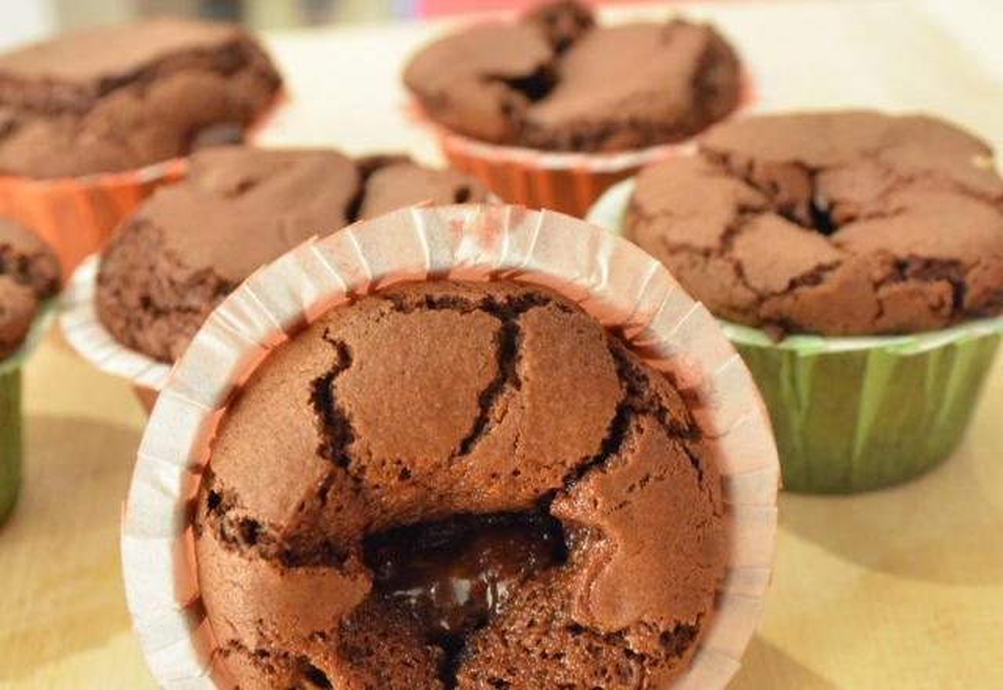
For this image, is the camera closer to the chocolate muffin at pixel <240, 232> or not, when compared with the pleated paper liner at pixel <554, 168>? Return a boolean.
true

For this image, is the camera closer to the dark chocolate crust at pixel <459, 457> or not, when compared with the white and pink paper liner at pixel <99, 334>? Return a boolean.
true

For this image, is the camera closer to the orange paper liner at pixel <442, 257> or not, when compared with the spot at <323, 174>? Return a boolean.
true

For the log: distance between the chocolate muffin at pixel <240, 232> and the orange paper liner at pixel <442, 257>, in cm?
6.4 centimeters

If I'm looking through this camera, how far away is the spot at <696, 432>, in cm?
23.5 centimeters

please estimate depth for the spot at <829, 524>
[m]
0.289 meters

